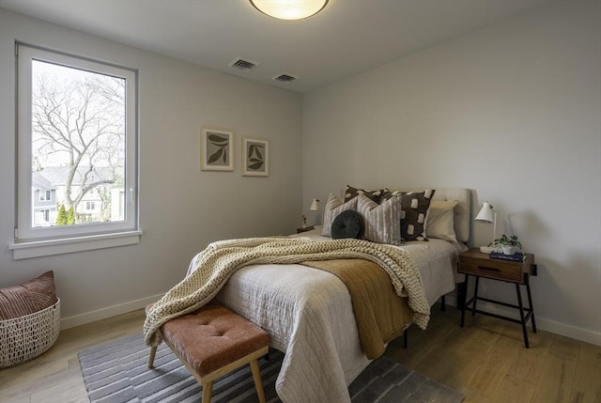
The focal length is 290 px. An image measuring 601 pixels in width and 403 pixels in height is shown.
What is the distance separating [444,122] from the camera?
2811mm

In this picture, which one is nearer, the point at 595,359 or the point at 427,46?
the point at 595,359

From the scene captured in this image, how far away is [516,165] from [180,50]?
126 inches

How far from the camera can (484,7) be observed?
87.8 inches

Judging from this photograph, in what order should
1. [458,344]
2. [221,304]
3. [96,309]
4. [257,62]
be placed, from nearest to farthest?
[221,304] < [458,344] < [96,309] < [257,62]

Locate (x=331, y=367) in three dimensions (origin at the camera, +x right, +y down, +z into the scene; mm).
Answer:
(142, 749, 1306)

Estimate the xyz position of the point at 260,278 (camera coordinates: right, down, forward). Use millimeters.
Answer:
(-224, 432, 1624)

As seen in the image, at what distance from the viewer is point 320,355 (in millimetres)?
1321

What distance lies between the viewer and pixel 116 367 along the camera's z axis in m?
1.88

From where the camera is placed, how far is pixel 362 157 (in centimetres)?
351

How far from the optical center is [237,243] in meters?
2.15

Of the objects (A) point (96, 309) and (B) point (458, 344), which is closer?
(B) point (458, 344)

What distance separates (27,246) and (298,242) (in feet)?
6.88

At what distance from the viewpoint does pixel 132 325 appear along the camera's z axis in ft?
8.16

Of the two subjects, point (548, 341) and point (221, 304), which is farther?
point (548, 341)

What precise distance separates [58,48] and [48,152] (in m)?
0.86

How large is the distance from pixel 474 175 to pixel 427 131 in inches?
24.7

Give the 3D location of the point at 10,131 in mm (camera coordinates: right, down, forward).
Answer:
(-2191, -526, 2191)

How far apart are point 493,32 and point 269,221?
3.02m

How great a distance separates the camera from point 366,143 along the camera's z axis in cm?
346

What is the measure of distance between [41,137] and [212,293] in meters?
2.02

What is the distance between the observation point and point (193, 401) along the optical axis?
1578mm

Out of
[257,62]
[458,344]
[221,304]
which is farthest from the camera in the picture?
[257,62]
